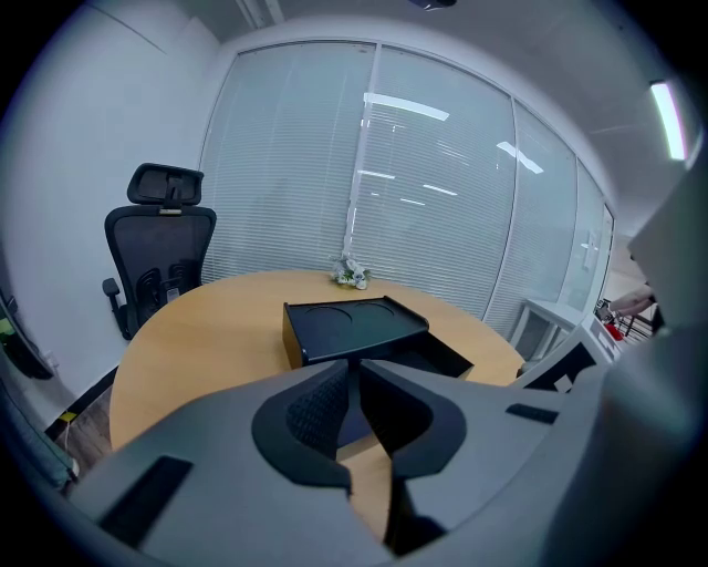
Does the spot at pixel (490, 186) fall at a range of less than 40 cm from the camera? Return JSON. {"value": false}
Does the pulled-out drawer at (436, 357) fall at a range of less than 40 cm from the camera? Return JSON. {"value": true}
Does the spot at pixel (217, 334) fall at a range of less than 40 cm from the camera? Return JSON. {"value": true}
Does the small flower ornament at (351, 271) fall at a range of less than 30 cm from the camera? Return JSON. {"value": false}
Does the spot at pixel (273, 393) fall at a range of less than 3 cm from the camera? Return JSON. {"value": false}
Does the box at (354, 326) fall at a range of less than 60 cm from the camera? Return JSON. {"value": true}
